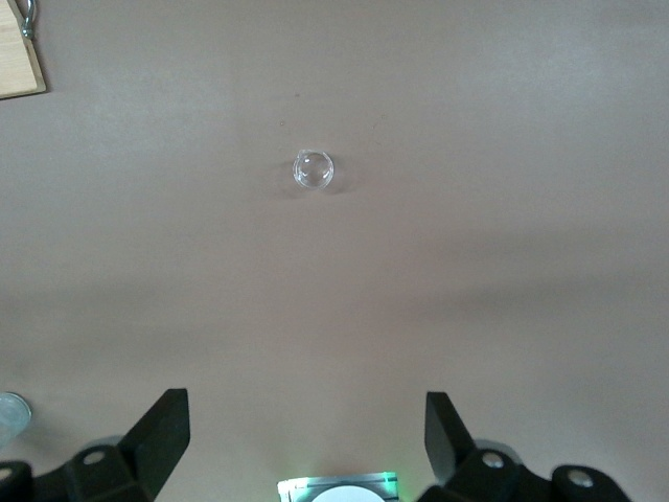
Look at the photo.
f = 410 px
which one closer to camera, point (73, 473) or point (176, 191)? Point (73, 473)
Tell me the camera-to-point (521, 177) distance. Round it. About 54 centimeters
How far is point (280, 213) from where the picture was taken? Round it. About 56 centimeters
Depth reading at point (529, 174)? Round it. About 54 centimeters
